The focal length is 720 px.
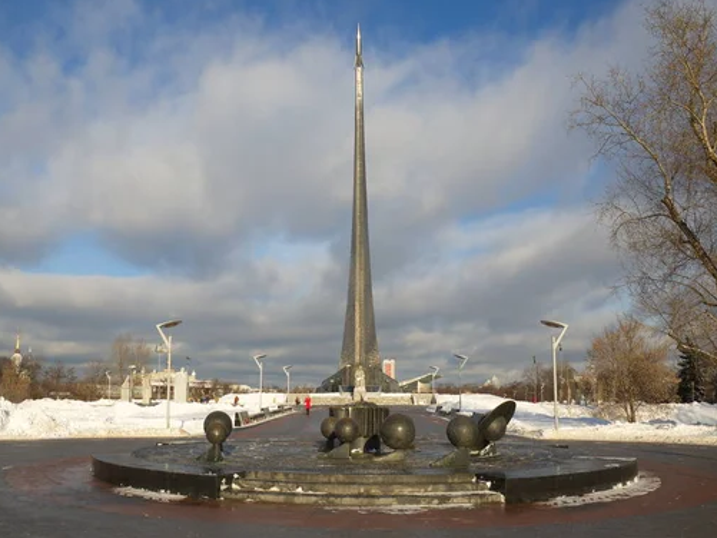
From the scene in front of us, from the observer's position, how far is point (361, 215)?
232 feet

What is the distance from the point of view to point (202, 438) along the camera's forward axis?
23.3 metres

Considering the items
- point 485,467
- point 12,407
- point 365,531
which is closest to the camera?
point 365,531

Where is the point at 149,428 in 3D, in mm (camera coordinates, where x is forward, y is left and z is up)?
(26900, 7840, -5986)

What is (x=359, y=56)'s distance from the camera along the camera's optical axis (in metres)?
73.6

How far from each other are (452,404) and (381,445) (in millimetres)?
39978

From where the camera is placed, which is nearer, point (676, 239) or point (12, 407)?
point (676, 239)

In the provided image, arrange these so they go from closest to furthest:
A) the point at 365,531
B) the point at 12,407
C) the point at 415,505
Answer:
the point at 365,531, the point at 415,505, the point at 12,407

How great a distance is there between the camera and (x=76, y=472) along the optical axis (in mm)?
13237

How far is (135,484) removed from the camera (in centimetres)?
1114

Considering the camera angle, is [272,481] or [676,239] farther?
[676,239]

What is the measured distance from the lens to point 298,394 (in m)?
69.5

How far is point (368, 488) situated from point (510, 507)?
6.23 feet

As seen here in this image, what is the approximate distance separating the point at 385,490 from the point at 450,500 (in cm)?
88

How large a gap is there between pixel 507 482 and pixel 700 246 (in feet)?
51.2

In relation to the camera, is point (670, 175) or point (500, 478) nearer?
point (500, 478)

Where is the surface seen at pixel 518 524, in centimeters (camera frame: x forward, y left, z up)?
(845, -185, -296)

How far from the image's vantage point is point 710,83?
20.6 m

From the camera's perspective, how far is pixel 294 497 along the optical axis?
9.96 m

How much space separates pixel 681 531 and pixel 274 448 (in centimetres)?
1052

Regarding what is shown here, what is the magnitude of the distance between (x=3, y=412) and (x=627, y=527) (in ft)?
79.1

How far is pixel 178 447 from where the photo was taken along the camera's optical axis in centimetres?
1649

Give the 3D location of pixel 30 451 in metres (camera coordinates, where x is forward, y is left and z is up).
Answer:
(18.11, 8.32, -4.63)
